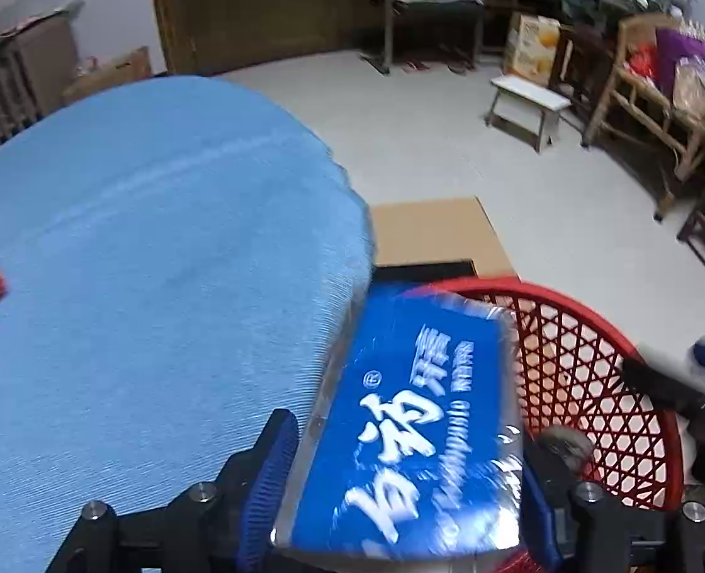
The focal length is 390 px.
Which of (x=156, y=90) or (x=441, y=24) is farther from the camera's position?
(x=441, y=24)

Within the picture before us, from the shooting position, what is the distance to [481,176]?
4.170ft

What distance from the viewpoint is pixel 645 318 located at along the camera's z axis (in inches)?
34.03

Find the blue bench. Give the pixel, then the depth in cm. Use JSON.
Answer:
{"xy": [129, 295], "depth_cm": 20.3}

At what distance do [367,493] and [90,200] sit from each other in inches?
13.01

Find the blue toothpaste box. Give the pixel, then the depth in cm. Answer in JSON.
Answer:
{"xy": [412, 440], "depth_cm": 8.5}

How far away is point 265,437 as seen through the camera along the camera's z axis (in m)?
0.10

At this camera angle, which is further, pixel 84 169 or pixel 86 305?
pixel 84 169

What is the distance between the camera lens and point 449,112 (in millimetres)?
1595

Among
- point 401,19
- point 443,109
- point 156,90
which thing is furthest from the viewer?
point 401,19

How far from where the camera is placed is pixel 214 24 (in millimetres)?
1917

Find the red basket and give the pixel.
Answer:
[601,383]

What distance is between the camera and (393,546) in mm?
70

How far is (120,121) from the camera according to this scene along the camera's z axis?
15.19 inches

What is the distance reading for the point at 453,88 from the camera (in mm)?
1783

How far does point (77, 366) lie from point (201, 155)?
7.72 inches

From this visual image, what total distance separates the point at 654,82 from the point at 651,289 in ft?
2.93

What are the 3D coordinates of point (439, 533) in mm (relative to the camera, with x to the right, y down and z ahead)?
(18, 54, 71)

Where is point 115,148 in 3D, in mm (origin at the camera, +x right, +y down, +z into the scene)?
(-252, -148, 335)

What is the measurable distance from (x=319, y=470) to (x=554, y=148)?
5.595ft
